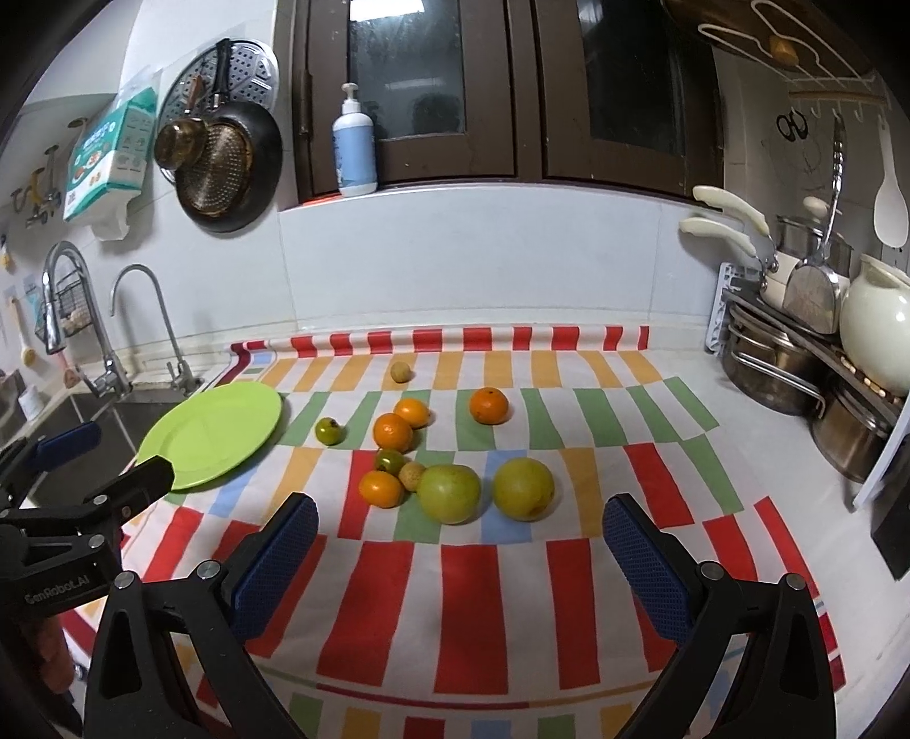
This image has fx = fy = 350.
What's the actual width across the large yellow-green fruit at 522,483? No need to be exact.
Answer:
5 cm
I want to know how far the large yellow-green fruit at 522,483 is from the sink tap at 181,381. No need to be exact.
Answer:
59 cm
